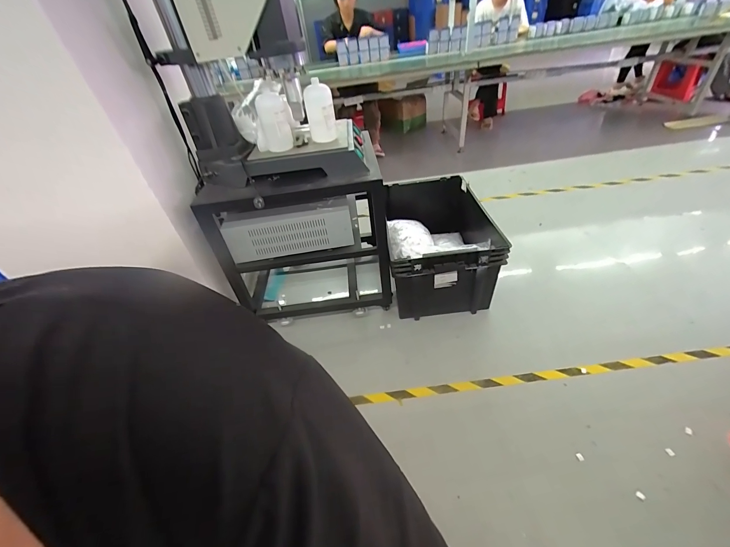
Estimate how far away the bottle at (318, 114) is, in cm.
106.7
